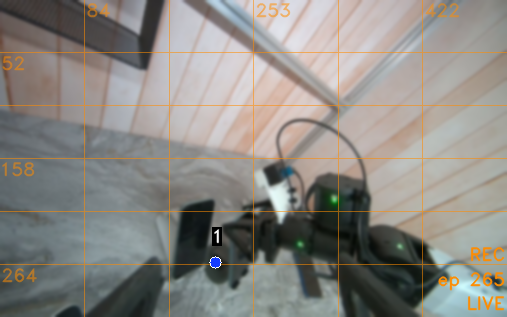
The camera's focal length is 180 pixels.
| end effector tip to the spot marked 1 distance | 36.4 cm. |
